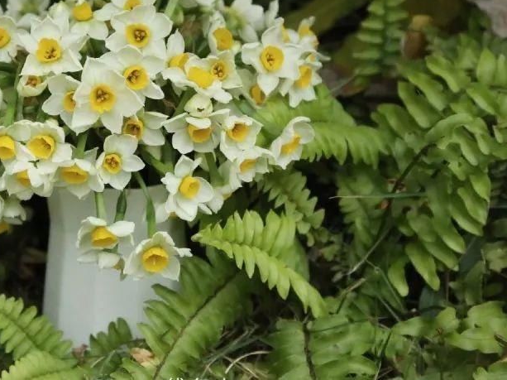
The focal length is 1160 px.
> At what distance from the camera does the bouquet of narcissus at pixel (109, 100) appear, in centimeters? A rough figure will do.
63 centimeters
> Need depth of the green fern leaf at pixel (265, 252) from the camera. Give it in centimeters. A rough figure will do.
65 centimeters
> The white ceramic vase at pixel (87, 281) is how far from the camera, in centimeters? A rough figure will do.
70 centimeters
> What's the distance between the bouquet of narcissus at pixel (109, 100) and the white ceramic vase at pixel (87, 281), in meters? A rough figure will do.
0.13 meters
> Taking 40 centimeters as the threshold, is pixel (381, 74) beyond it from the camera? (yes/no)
yes
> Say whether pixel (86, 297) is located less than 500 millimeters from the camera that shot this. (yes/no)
no
